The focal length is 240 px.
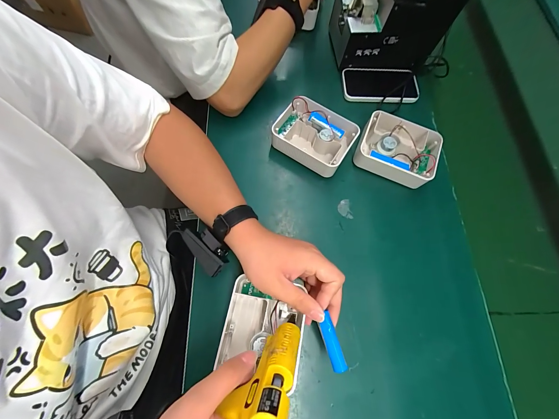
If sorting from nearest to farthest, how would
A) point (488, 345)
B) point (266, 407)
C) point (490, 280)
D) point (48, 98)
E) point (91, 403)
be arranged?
point (266, 407), point (48, 98), point (91, 403), point (488, 345), point (490, 280)

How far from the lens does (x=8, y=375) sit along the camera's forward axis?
204 millimetres

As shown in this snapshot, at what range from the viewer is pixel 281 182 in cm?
41.7

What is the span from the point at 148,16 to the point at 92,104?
0.590 ft

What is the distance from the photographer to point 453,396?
33.5 centimetres

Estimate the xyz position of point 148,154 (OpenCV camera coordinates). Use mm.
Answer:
(-198, -83, 368)

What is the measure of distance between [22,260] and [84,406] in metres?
0.22

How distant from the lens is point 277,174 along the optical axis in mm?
421

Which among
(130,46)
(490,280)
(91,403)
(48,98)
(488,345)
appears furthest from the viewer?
(130,46)

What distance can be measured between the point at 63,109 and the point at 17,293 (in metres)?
0.17

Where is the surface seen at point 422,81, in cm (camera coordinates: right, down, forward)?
(30.0, -26.9, 51.3)

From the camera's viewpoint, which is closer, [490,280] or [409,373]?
[409,373]

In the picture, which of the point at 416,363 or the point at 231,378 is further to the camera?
the point at 416,363

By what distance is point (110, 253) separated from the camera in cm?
32.6

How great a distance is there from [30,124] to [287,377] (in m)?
0.32

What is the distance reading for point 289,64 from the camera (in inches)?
21.55

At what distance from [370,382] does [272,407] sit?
202mm

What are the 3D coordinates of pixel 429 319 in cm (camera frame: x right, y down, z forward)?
(22.1, 16.3, 36.0)

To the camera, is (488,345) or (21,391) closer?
(21,391)

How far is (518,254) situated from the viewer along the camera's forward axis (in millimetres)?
419

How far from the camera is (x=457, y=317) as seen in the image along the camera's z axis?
36.0cm

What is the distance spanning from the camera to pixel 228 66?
1.203ft

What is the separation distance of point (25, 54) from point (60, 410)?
334 mm
